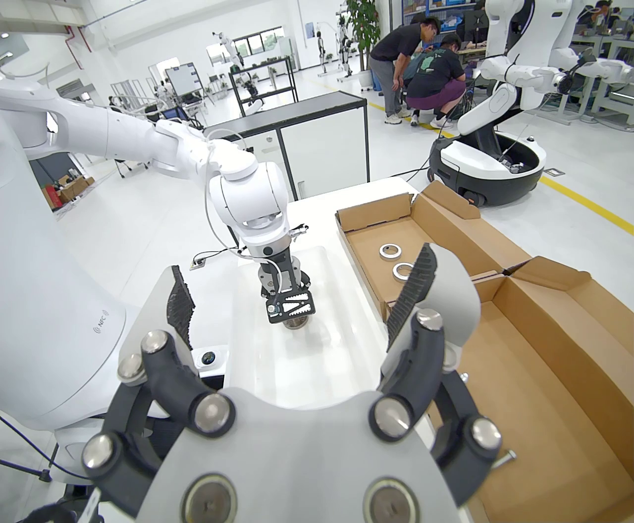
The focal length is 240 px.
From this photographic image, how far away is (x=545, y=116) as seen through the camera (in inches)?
104.08

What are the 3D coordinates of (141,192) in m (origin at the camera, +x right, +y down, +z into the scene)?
(-2.293, -0.826, 3.341)

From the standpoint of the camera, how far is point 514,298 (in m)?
0.38

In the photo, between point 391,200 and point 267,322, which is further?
point 391,200

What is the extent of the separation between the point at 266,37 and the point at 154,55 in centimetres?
250.0

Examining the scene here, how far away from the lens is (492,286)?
15.94 inches

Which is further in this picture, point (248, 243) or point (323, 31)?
point (323, 31)

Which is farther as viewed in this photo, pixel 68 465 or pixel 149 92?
pixel 149 92

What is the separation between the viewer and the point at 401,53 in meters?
2.80

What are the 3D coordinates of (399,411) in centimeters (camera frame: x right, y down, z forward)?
(2.3, 4.0, 5.7)

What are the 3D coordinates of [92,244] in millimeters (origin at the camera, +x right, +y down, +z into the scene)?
(-2193, -63, 2429)

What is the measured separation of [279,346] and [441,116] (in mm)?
3607

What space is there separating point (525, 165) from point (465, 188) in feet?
1.33

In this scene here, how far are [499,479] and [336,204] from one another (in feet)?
2.31

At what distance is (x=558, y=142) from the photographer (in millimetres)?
2119

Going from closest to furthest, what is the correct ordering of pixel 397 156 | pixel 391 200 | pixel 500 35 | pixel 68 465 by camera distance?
1. pixel 68 465
2. pixel 391 200
3. pixel 500 35
4. pixel 397 156

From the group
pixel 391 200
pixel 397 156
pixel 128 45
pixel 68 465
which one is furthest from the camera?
pixel 128 45

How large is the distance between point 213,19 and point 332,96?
19.911 feet

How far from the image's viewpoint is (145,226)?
2486 mm

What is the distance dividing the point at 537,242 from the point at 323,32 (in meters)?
6.37

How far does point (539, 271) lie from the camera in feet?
1.25

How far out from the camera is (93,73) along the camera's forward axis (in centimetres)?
501.8

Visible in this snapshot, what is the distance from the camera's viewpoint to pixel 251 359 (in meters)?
0.45
